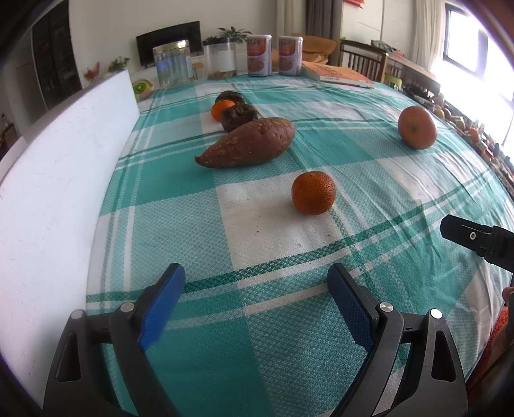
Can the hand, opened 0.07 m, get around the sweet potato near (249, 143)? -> Yes
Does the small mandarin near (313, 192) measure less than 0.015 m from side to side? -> No
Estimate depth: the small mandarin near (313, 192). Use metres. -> 0.129 m
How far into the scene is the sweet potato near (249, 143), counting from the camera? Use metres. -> 0.159 m
